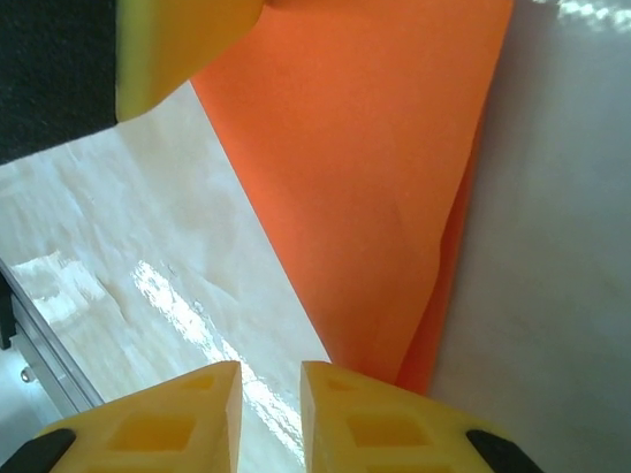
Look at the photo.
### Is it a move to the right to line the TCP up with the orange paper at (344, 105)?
yes

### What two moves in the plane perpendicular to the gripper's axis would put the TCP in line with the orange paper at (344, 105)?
1.3 cm to the right, 5.3 cm up

